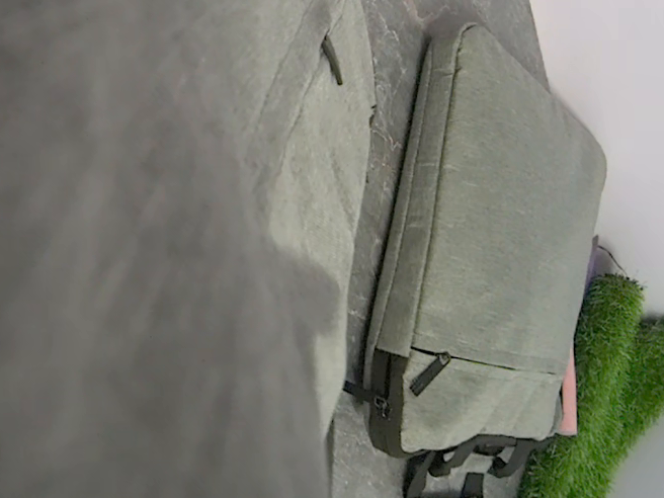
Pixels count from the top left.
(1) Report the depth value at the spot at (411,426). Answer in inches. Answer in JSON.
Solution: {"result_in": 20.7}
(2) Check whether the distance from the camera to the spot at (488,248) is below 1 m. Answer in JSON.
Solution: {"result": true}
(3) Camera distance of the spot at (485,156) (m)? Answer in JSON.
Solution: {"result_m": 0.541}
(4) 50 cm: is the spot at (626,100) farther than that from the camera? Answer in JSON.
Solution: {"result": true}
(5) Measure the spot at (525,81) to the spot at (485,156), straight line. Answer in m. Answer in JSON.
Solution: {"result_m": 0.089}
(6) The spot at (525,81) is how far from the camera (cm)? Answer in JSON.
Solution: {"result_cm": 58.6}
